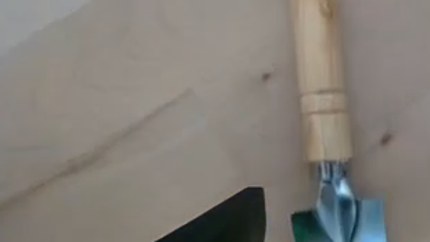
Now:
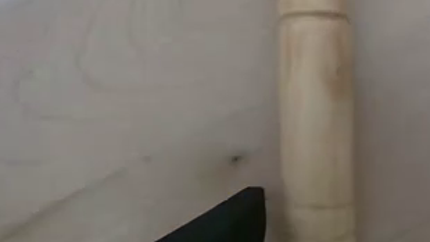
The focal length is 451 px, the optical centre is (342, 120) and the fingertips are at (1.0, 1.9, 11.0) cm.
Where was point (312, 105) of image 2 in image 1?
[313, 29]
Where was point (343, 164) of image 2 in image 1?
[336, 64]
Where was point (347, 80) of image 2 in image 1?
[334, 13]
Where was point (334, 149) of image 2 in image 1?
[330, 54]
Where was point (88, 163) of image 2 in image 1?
[170, 86]
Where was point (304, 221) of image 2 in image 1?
[312, 102]
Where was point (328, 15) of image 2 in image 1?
out of view
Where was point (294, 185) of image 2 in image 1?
[305, 81]
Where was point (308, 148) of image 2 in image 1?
[313, 56]
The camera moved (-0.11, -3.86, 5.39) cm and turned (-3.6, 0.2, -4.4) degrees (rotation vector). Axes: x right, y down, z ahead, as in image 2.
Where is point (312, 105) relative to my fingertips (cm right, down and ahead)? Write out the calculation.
In image 1: (313, 29)
Lens distortion: small
With the camera's turn undone = (313, 29) rotated by (3.6, -0.2, 4.4) degrees = (319, -3)
Shift in y = -3 - 105 = -108 px
Pixels from centre = -3 - 120 = -123 px
Depth = (focal length * move down - pixels from centre * move ahead) / shift = (451 * (-3.86) - (-123) * 5.39) / (-108) = (-1740.86 - (-662.97)) / (-108) = -1077.89 / (-108) = 10.0 cm
Right of the camera = (x - centre x) * depth / focal length = (312 - 342) * 10.0 / 451 = -0.7 cm
Down from the camera = (y - centre y) * depth / focal length = (105 - 120) * 10.0 / 451 = -0.3 cm
From the fingertips = (right, down, depth) - fingertips = (-0.7, -0.3, 10.0) - (1.0, 1.9, 11.0) = (-1.7, -2.2, -1.0) cm
If I closed now, would that point be between the fingertips? no
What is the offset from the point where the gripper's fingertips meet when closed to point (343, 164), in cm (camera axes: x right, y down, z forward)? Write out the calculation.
In image 1: (336, 64)
Lens distortion: small
With the camera's turn undone = (336, 64) rotated by (3.6, -0.2, 4.4) degrees = (340, 35)
Shift in y = 35 - 164 = -129 px
Pixels from centre = 35 - 120 = -85 px
Depth = (focal length * move down - pixels from centre * move ahead) / shift = (451 * (-3.86) - (-85) * 5.39) / (-129) = (-1740.86 - (-458.15)) / (-129) = -1282.71 / (-129) = 9.9 cm
Right of the camera = (x - centre x) * depth / focal length = (343 - 342) * 9.9 / 451 = 0.0 cm
Down from the camera = (y - centre y) * depth / focal length = (164 - 120) * 9.9 / 451 = 1.0 cm
From the fingertips = (right, down, depth) - fingertips = (0.0, 1.0, 9.9) - (1.0, 1.9, 11.0) = (-1.0, -0.9, -1.1) cm
If I closed now, would that point be between the fingertips? maybe
